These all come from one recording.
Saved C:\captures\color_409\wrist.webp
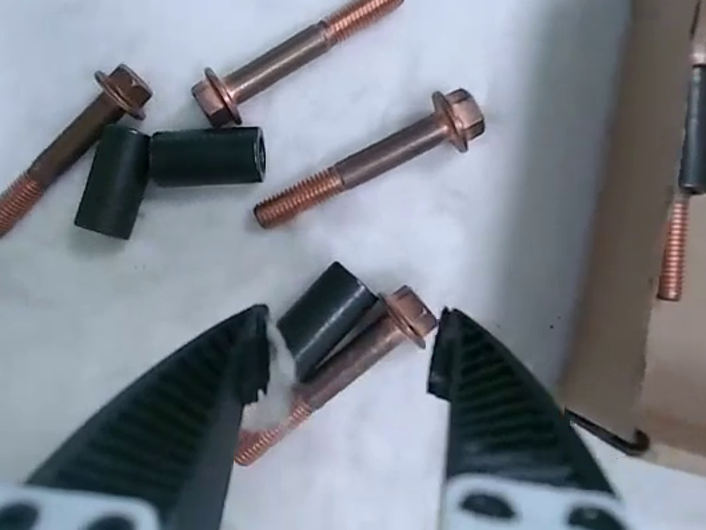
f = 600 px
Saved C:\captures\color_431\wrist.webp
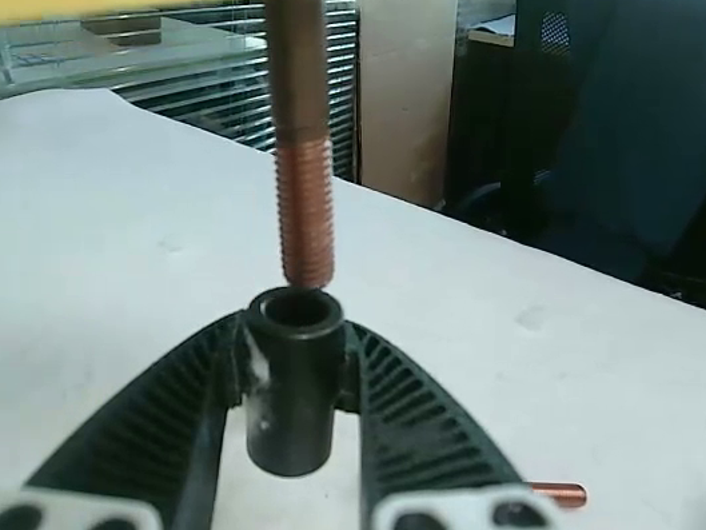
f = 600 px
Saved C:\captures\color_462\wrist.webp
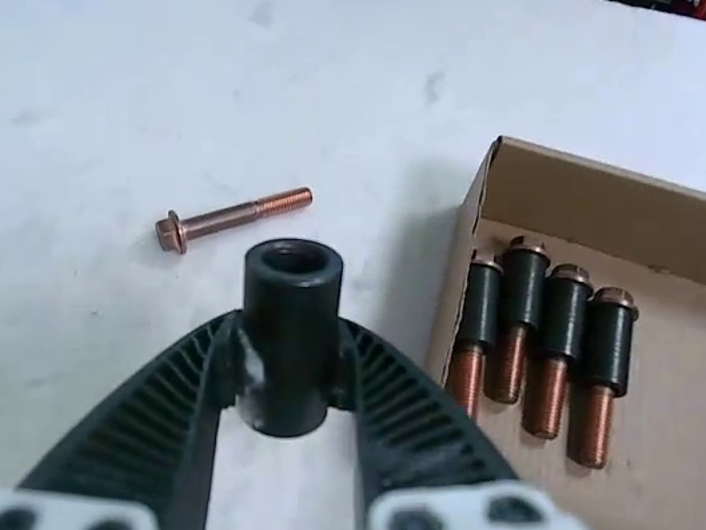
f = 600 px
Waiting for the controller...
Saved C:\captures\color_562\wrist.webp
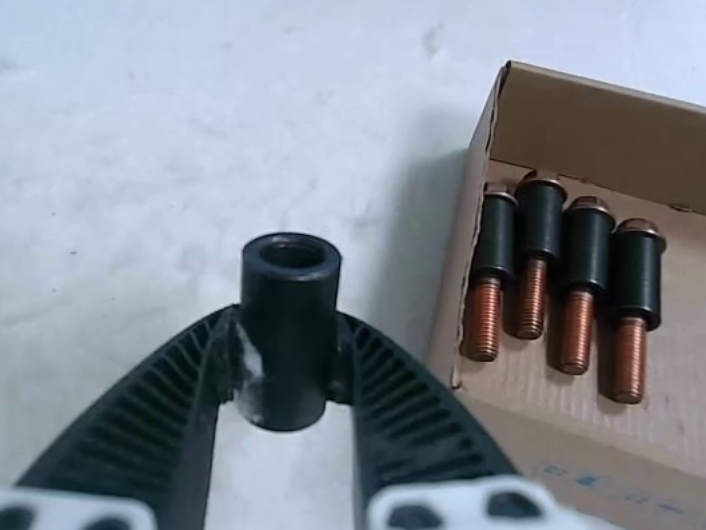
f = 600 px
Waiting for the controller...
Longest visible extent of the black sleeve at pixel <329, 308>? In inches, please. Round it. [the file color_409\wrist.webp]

1

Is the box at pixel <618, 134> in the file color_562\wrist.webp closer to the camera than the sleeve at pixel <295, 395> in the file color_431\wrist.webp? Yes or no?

no

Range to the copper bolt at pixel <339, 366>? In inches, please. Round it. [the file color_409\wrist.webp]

7

